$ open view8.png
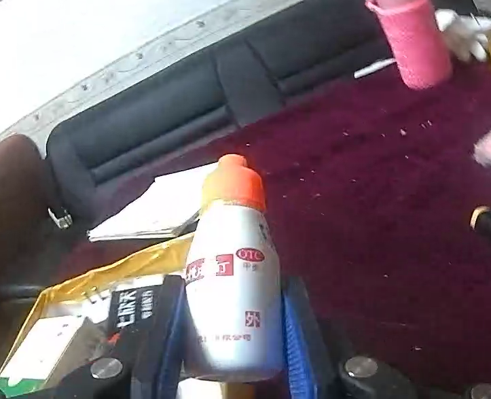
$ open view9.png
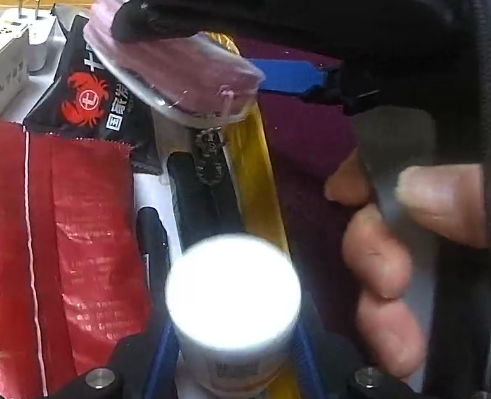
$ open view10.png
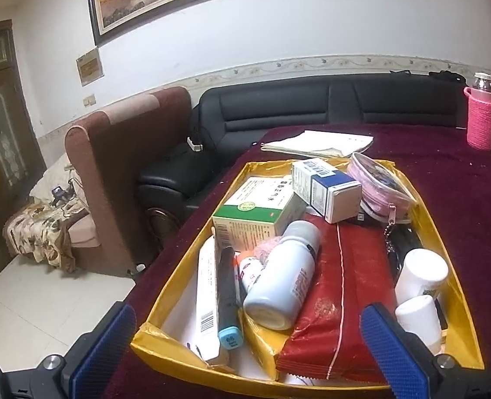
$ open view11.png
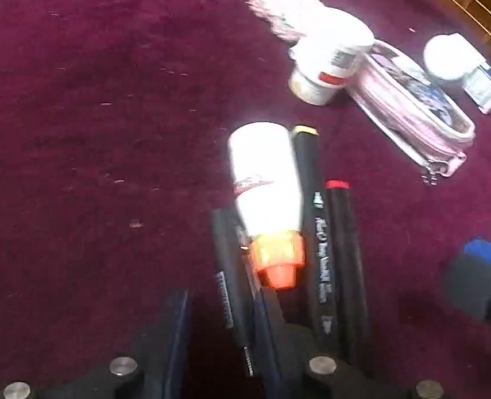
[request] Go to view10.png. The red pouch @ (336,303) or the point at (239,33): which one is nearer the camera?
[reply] red pouch @ (336,303)
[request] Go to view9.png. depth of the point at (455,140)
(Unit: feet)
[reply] 0.3
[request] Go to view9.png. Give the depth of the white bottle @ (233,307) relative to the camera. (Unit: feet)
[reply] 0.3
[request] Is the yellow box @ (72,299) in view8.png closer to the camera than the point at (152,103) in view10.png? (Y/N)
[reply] Y
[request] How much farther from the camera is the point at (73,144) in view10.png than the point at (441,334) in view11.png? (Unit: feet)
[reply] 2.9
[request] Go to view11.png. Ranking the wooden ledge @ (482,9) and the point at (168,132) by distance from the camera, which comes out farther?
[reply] wooden ledge @ (482,9)
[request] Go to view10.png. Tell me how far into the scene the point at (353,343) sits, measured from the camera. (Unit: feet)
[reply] 0.4
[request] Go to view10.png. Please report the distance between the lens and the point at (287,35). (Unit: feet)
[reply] 5.0
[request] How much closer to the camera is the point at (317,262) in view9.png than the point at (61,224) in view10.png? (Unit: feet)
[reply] 3.9
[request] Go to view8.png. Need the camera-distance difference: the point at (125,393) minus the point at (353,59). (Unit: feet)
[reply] -4.6
